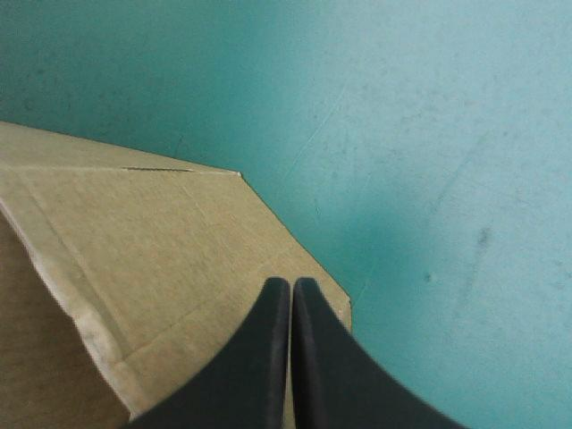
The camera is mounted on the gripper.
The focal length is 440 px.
### Depth-wise, the spot at pixel (91, 78) or the spot at pixel (481, 339): which comes first?
Should be the spot at pixel (481, 339).

### Depth-wise, the spot at pixel (224, 54) or the spot at pixel (345, 353): which comes first?
Should be the spot at pixel (345, 353).

### Depth-wise, the spot at pixel (90, 23) or the spot at pixel (547, 298): which comes first?
Should be the spot at pixel (547, 298).

### How far back from the lens is the spot at pixel (348, 111)?
Close to 26.6 centimetres.

